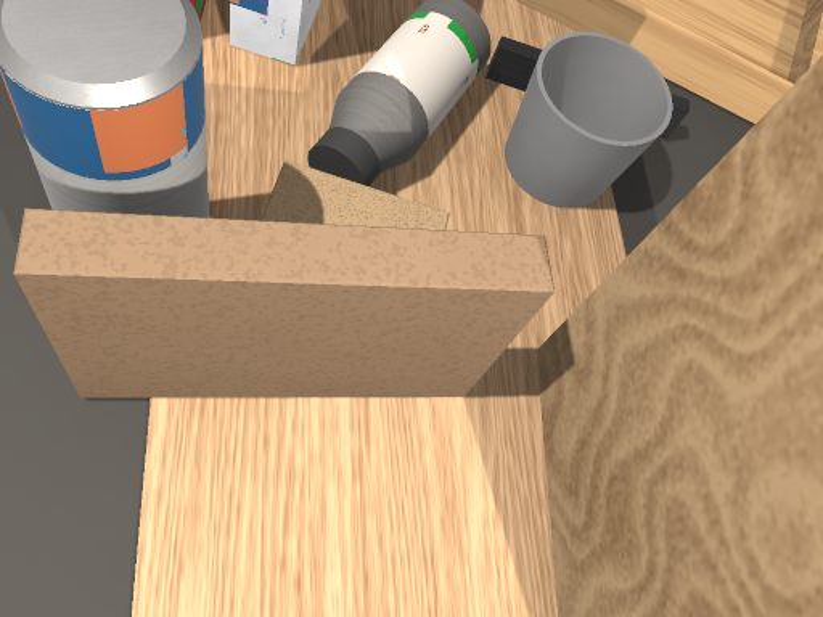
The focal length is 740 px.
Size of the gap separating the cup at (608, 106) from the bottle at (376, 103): 0.027 meters
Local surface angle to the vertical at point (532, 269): 90°
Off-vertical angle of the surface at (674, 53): 0°
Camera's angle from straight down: 29°
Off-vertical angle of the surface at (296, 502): 90°
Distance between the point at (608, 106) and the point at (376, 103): 0.128 meters
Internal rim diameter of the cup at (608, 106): 0.061 meters
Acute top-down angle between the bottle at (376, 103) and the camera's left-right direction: 60°
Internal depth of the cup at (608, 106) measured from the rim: 0.053 meters
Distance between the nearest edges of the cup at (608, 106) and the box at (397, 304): 0.093 meters
